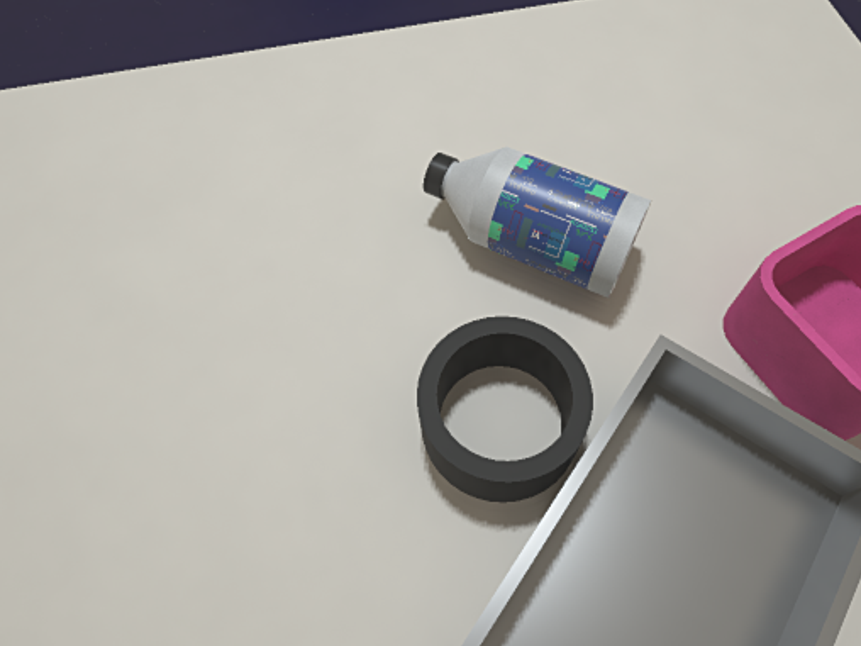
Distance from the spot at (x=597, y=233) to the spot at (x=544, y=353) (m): 0.081
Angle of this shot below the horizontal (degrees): 62
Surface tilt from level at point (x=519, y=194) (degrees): 24
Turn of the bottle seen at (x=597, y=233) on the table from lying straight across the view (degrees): 28
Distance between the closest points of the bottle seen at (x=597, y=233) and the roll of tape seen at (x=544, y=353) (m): 0.050
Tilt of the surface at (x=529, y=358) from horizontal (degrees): 90
